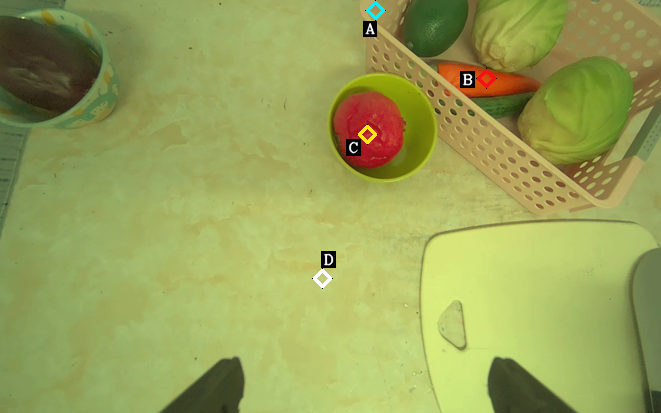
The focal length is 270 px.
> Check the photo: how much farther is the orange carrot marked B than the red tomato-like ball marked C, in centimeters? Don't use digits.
Four centimetres.
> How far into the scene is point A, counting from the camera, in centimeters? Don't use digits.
Twenty-seven centimetres.
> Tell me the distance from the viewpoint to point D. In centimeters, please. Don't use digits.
Twenty-eight centimetres.
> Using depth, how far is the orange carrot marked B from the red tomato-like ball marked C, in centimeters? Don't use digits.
Sixteen centimetres.
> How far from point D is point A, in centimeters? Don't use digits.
Twenty-six centimetres.
